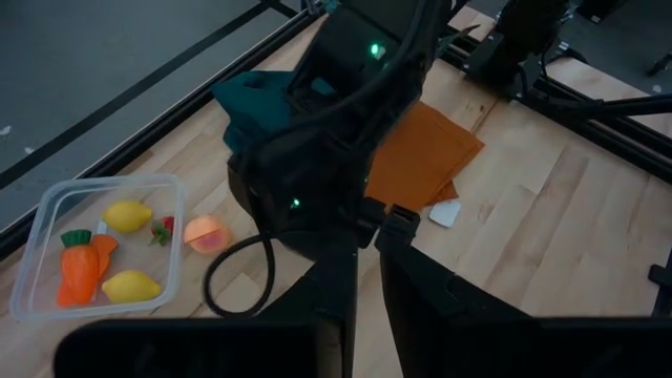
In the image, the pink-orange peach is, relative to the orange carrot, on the right.
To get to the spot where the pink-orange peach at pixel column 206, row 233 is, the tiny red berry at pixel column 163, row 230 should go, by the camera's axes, 7.0 cm right, 0.1 cm down and 2.8 cm back.
